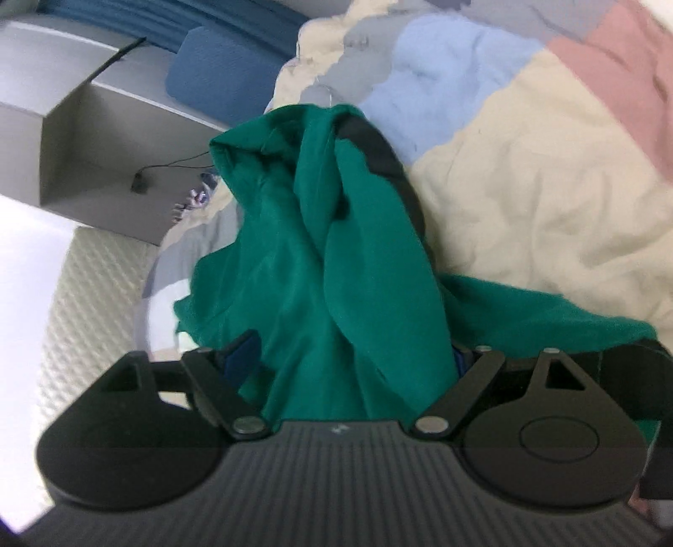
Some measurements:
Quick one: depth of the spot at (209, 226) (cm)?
81.1 cm
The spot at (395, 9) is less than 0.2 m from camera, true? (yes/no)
no
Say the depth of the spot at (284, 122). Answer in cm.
36.7 cm
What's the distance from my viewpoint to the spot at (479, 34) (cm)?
21.1 cm
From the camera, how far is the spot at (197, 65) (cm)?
115.6 cm
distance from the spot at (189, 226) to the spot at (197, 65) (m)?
0.877 m
